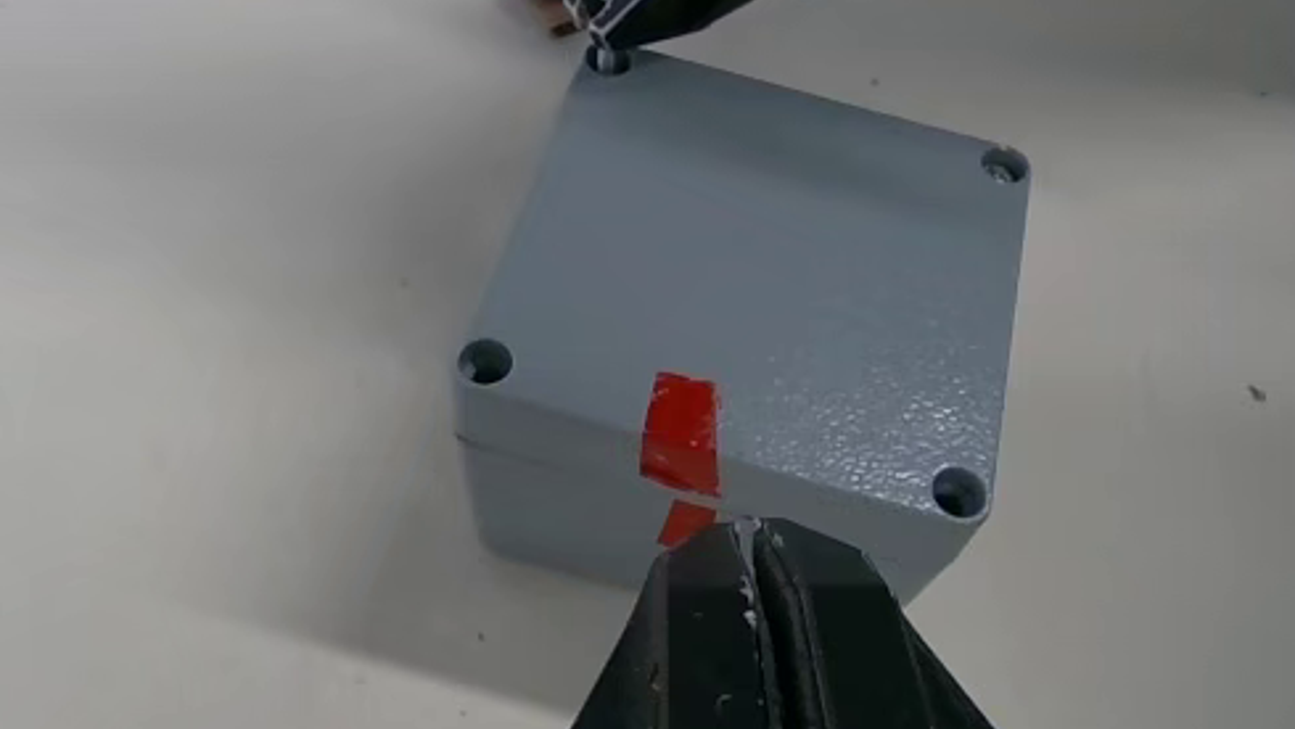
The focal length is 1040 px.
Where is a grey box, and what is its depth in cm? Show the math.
Pixel: (810, 254)
Edges: (493, 282), (1001, 409)
Span in pixels = √((1001 - 493)² + (409 - 282)²) = 524 px
Actual span ≈ 7.2 cm
Depth = focal length · actual span / span in pixels = 1040 · 7.2 / 524 = 14.3 cm
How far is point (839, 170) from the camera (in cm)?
16.0
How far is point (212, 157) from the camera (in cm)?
21.8
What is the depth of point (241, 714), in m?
0.166
